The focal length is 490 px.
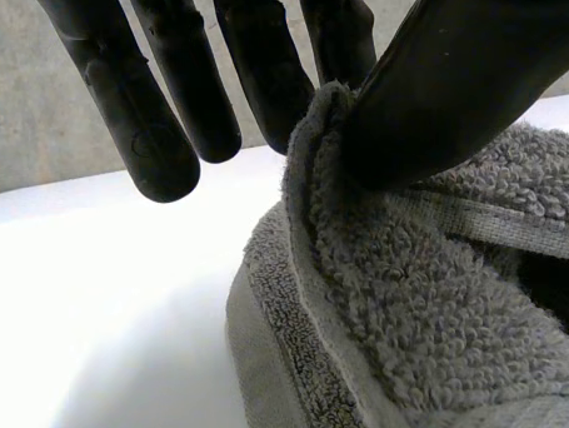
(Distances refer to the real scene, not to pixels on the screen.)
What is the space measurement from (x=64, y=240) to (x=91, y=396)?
8.68 inches

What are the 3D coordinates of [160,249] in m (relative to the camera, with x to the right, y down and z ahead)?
(-0.092, 0.026, 0.375)

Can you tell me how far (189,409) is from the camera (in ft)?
0.698

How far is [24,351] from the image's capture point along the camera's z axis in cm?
27.4

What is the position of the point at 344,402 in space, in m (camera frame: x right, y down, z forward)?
(0.020, 0.061, 0.161)

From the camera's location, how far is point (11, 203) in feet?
1.801

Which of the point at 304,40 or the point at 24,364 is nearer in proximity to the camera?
the point at 24,364

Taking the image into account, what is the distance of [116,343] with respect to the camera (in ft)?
0.881

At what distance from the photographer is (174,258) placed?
357mm

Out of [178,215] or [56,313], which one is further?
[178,215]

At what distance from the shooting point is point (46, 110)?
0.581 m

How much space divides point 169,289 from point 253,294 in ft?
0.389

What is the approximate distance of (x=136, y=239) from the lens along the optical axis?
1.314ft

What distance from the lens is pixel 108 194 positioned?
1.741 ft

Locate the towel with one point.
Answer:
(434, 313)

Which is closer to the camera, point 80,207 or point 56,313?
point 56,313

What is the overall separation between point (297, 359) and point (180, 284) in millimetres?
156

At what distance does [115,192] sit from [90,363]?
0.304 meters
